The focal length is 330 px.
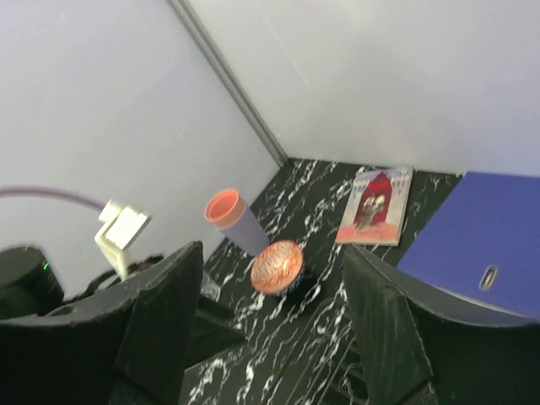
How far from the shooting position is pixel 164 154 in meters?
0.765

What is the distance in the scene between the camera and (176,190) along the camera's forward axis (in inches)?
31.50

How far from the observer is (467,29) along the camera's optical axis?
17.31 inches

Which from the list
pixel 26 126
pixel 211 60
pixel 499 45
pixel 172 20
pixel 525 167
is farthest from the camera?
pixel 211 60

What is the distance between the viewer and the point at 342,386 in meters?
0.497

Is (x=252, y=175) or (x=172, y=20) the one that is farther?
(x=252, y=175)

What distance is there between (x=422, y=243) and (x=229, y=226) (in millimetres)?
372

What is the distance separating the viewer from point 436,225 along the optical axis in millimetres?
535

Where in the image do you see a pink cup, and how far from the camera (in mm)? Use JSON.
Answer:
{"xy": [224, 205], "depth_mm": 719}

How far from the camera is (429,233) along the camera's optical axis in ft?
1.730

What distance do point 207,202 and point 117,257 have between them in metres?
0.556

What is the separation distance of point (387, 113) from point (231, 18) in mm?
372

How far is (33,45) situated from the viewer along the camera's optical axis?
0.577m

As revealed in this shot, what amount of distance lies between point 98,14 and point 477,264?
0.787 m

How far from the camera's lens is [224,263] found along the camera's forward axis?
823mm

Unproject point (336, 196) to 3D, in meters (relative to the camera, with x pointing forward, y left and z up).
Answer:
(0.783, -0.149, 0.024)

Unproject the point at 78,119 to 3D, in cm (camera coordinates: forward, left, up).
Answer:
(64.1, 38.1, 17.0)

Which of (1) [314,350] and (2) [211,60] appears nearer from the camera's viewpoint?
(1) [314,350]

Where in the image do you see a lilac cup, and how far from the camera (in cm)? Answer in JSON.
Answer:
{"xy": [245, 236], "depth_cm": 73.1}
